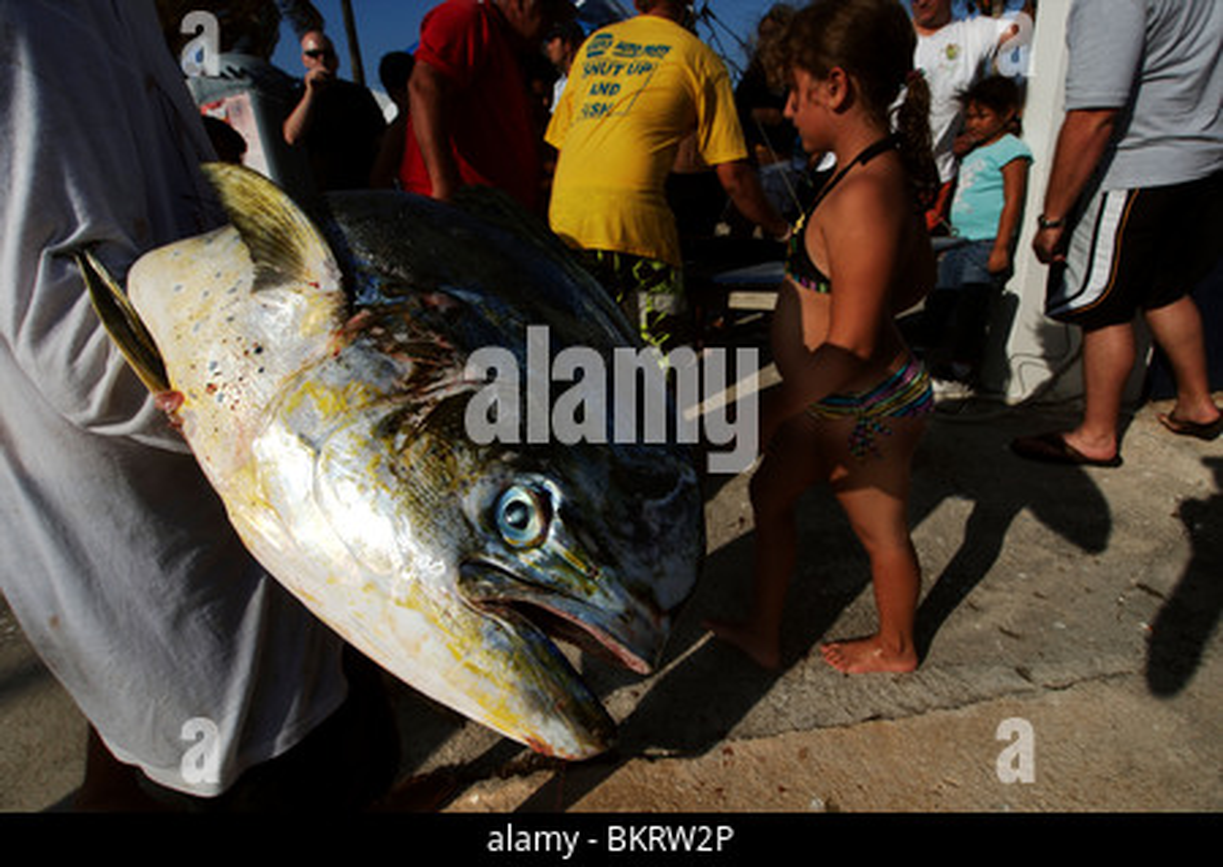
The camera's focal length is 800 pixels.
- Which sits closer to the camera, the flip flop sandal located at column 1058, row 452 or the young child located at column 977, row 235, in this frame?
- the flip flop sandal
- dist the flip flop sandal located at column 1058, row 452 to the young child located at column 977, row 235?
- approx. 0.78 metres
